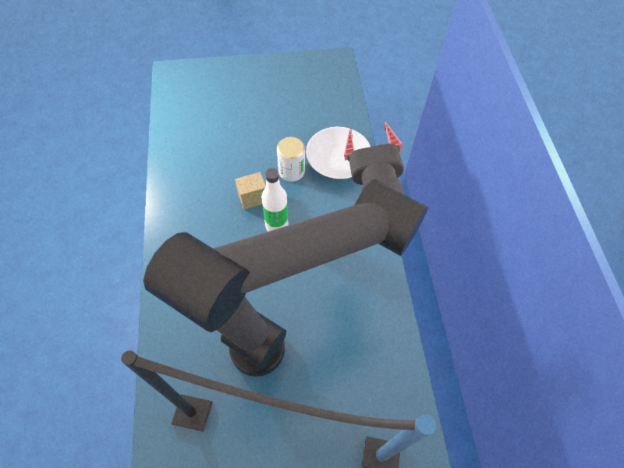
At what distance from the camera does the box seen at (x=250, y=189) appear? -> 1.27 m
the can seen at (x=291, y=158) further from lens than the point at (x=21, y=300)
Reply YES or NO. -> NO
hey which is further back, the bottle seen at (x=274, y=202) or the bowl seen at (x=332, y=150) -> The bowl
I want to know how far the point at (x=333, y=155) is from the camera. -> 1.42 m
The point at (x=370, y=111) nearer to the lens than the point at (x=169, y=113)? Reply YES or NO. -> NO
